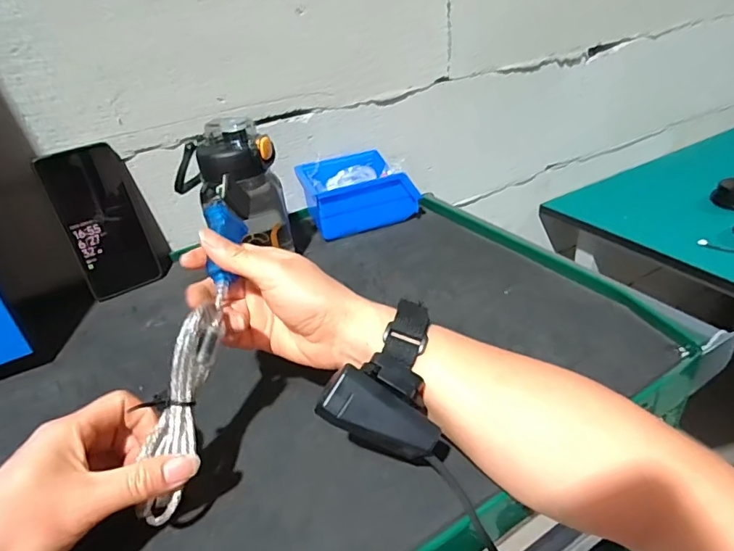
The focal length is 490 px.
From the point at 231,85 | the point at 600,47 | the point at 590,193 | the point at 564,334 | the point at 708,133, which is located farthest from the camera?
the point at 708,133

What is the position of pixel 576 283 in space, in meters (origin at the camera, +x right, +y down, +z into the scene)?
(0.204, 0.008, 0.475)

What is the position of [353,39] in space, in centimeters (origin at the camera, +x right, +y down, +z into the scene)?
(-1.7, -30.4, 62.8)

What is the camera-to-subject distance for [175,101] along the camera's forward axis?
21.55 inches

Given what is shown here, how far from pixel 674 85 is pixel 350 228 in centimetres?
86.4

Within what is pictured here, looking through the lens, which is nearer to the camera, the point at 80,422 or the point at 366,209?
the point at 80,422

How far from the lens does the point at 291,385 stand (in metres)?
0.403

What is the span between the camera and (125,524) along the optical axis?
0.299 m

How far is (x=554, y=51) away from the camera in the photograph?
2.652 ft

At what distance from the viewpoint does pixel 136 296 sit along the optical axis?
0.544 meters

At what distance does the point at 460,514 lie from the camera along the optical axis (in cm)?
29.1

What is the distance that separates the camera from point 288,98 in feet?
2.014

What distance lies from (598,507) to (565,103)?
2.570 ft

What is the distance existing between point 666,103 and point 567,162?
30.5cm

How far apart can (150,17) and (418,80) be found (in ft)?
1.160

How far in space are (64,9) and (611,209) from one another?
880 mm

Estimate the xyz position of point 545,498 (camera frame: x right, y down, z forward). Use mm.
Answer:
(106, 132, 288)

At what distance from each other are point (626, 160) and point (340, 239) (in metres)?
0.738

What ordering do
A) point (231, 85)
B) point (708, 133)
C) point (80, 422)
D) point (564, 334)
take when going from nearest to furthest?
point (80, 422), point (564, 334), point (231, 85), point (708, 133)

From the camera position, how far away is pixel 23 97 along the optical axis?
1.565 ft

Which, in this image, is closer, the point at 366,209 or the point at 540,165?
the point at 366,209

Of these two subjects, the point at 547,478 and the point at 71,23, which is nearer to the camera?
the point at 547,478

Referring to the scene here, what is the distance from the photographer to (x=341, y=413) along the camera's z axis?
275 millimetres
